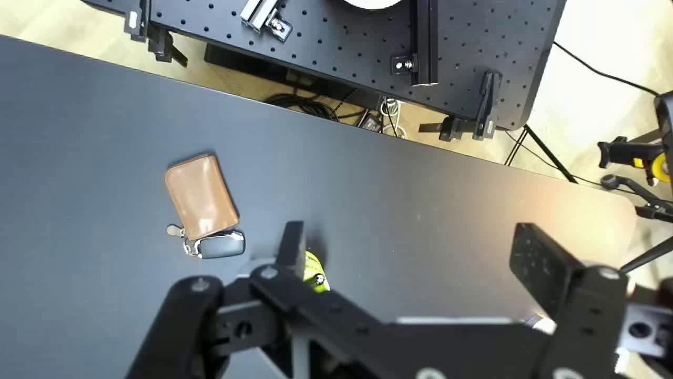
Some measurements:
### How wide is the brown wallet where the fingers would close on it? Roughly is fine. Tell me briefly.
Maybe 77 millimetres.

### Could you tell me how long the brown wallet is in the real world? Roughly is fine. Tell me briefly.
close to 114 millimetres

